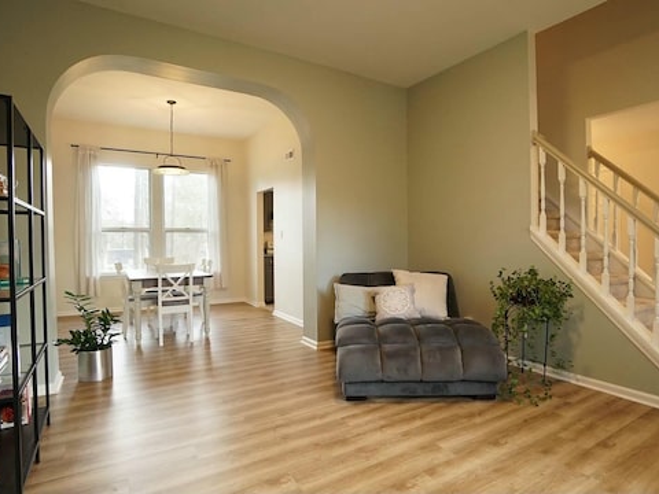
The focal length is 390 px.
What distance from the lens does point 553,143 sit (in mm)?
4027

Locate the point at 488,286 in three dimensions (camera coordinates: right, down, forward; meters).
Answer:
(1.52, 0.37, 3.61)

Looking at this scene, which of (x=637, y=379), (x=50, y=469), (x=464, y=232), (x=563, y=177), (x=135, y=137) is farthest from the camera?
(x=135, y=137)

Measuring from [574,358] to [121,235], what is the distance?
6.28 metres

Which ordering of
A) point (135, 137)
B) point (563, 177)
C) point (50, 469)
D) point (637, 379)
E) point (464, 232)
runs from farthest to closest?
point (135, 137) → point (464, 232) → point (563, 177) → point (637, 379) → point (50, 469)

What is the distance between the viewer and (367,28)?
3.24 m

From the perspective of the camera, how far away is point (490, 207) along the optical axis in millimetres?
3577

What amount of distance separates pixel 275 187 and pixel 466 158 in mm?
3077

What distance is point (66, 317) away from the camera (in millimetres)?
5915

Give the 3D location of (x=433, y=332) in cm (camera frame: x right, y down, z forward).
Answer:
(76, 62, 276)

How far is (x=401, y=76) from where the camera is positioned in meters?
4.22

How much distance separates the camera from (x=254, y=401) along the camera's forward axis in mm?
2726

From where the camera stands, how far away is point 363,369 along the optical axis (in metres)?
2.60

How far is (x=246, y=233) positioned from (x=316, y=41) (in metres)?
4.25

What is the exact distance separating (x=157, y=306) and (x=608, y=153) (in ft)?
18.6

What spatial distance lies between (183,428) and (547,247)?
2.97 m

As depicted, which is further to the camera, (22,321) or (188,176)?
(188,176)

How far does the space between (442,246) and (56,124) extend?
570 cm

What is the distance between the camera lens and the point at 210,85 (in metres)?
3.72

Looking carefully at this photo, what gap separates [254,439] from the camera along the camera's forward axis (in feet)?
7.22

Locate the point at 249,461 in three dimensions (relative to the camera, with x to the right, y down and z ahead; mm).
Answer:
(-397, 1082, 1982)

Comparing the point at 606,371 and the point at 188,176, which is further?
the point at 188,176

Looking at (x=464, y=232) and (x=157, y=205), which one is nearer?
(x=464, y=232)
